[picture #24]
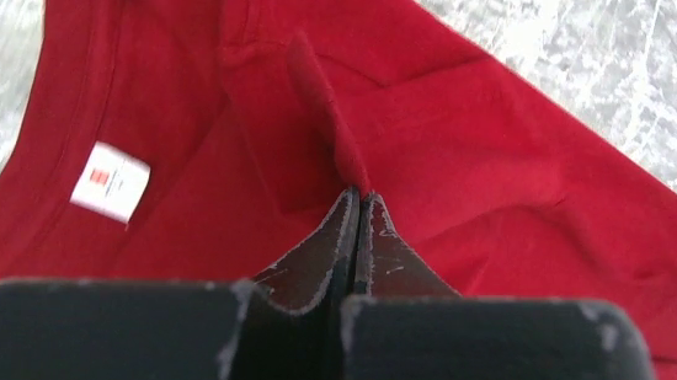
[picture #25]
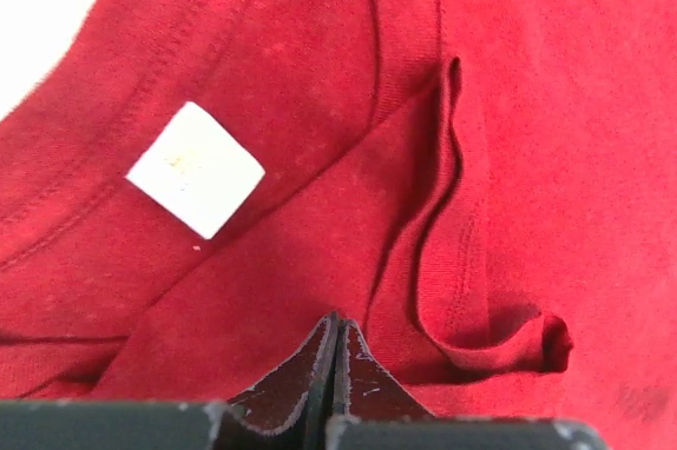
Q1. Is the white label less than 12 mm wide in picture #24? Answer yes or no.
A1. no

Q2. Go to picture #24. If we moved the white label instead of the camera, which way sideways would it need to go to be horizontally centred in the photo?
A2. right

